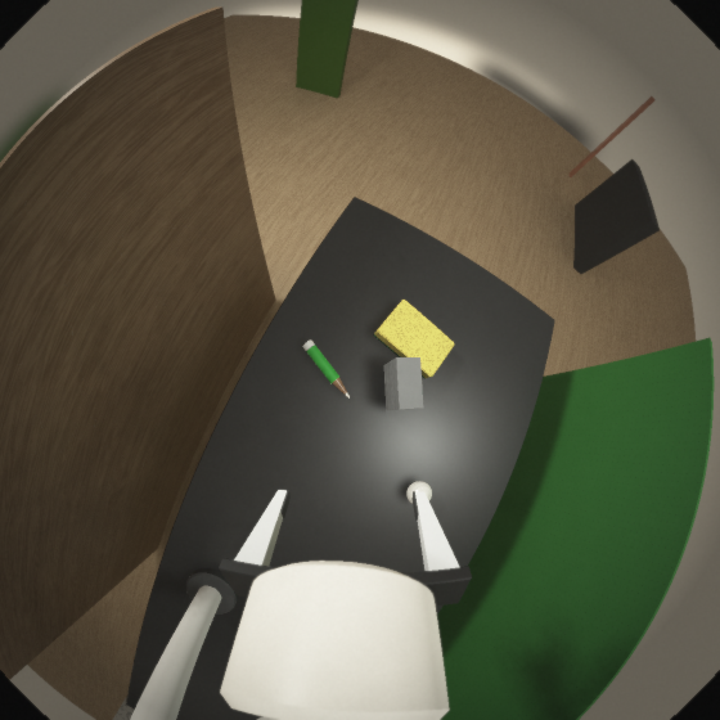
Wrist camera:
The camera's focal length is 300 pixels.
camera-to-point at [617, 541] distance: 328 millimeters
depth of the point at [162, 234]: 435 millimeters
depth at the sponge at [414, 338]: 454 millimeters
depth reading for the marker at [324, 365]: 435 millimeters
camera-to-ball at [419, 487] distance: 410 millimeters
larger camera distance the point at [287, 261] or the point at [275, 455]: the point at [287, 261]
